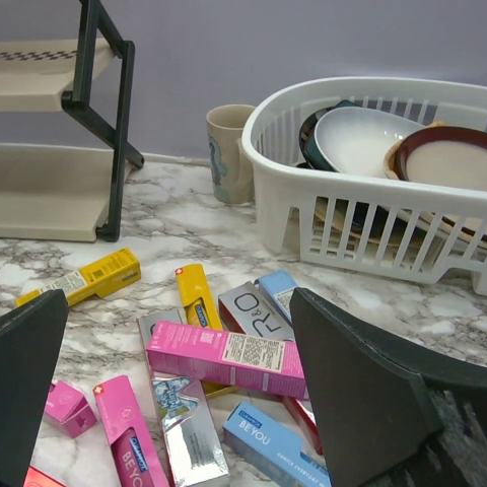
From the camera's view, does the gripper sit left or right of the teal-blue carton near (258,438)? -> left
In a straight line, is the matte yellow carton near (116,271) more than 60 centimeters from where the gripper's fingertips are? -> no
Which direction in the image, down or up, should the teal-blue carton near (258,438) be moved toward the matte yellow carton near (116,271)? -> up
